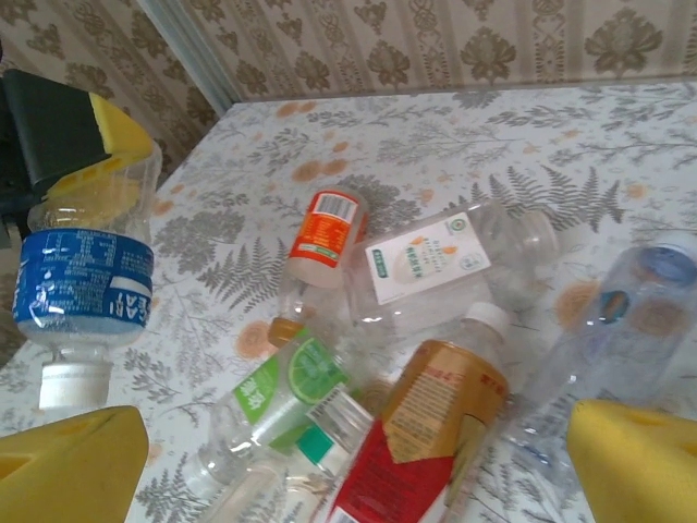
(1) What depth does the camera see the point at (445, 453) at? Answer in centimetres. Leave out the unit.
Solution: 23.3
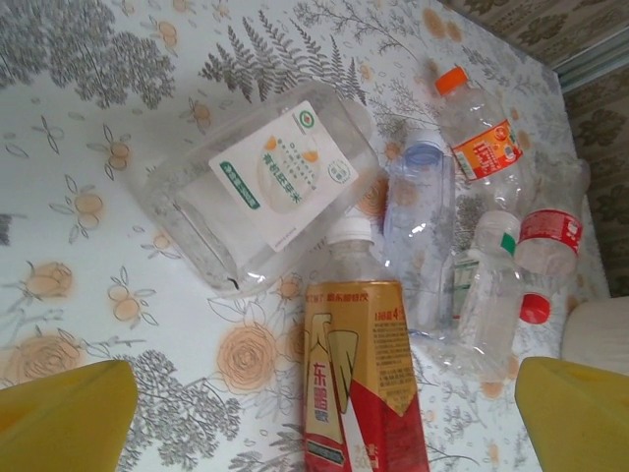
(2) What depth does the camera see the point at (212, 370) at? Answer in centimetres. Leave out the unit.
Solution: 22.7
